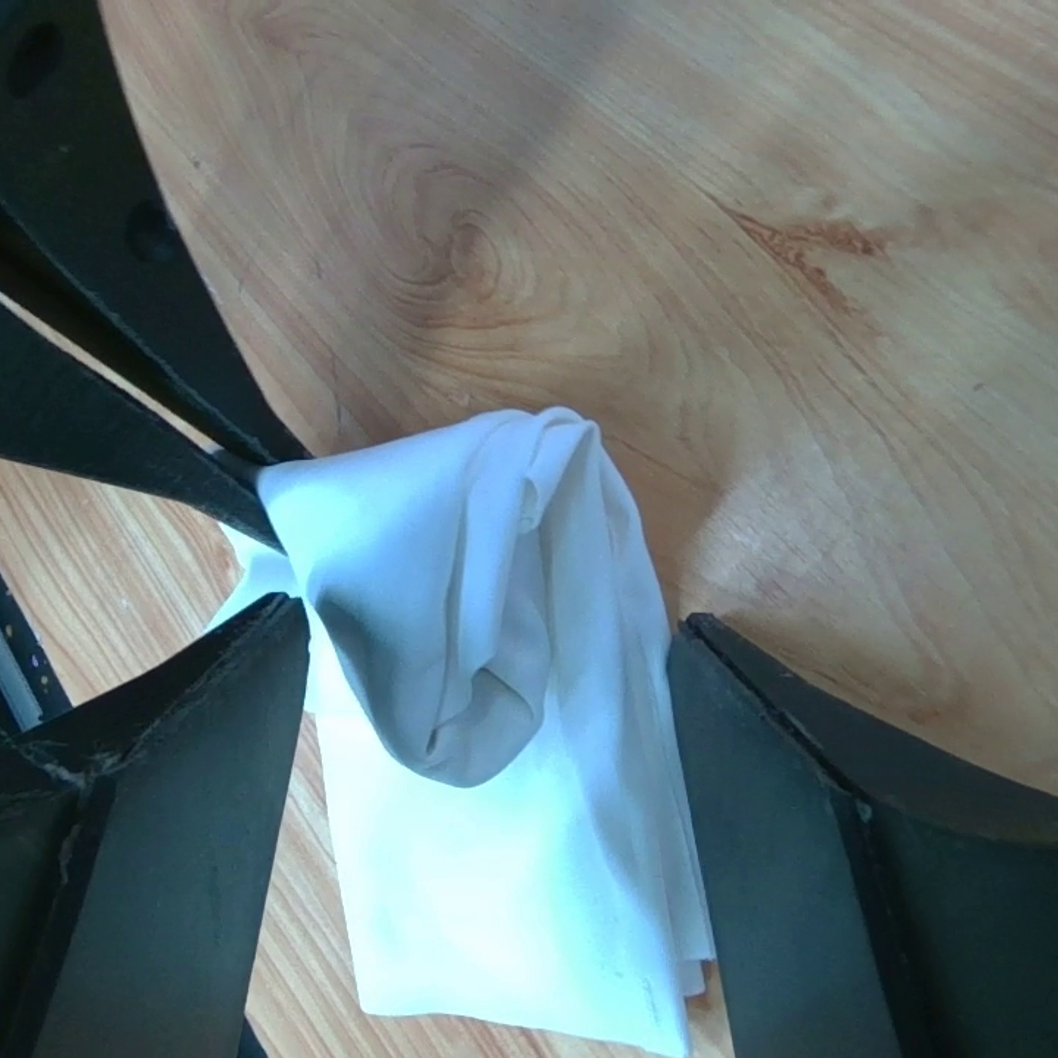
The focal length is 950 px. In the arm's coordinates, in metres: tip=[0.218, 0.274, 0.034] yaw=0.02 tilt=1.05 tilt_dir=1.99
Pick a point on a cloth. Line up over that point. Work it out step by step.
Cloth: at (463, 563)
Where the gripper would land: (483, 634)
Gap right in the picture ≈ 0.005 m, after correcting for the viewing angle (in raw pixels, the point is left of the landing spot)
Gap up in the picture ≈ 0.011 m
Picture right, in the arm's axes = (cos(yaw), sin(yaw)) = (cos(0.02), sin(0.02)) = (1.000, 0.020)
Picture up, in the arm's axes = (-sin(yaw), cos(yaw)) = (-0.020, 1.000)
Move = gap right × picture right + gap up × picture up = 0.005 × (1.000, 0.020) + 0.011 × (-0.020, 1.000) = (0.005, 0.011) m
Goal = tip + move = (0.218, 0.274) + (0.005, 0.011) = (0.223, 0.285) m
Length of the move = √(0.005² + 0.011²) = 0.012 m
Lined up already (within 0.02 m)? 0.012 < 0.02, so yes
